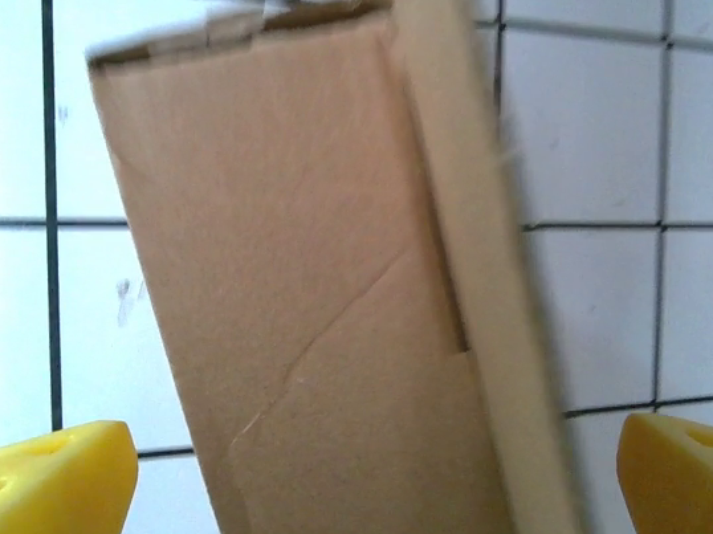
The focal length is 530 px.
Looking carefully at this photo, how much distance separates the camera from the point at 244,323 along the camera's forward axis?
3.31 inches

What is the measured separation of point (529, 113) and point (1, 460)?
25.3 cm

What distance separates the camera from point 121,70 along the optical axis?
0.08m

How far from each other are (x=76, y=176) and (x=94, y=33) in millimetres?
59

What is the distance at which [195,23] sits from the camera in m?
0.22

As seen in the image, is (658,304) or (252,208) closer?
(252,208)

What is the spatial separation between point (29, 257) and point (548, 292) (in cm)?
23.9

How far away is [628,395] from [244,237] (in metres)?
0.28

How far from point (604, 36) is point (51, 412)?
12.49 inches

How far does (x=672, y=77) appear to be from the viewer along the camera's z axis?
0.916 feet

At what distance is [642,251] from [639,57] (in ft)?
0.34

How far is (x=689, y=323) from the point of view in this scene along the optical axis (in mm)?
294

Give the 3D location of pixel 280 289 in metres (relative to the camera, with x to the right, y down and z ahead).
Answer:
(-0.012, 0.004, 0.085)

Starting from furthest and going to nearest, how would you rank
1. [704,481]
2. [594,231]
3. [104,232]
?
1. [594,231]
2. [104,232]
3. [704,481]

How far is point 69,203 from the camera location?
212mm

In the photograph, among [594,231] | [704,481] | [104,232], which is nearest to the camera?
[704,481]

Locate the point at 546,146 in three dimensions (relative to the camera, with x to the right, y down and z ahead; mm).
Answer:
(97, -62, 264)

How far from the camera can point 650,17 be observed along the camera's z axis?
27.3cm

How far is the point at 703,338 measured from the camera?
0.30 m

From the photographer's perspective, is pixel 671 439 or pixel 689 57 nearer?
pixel 671 439

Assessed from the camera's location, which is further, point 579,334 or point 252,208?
point 579,334

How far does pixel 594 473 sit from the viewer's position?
0.938ft

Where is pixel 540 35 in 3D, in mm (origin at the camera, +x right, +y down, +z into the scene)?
(93, -117, 258)
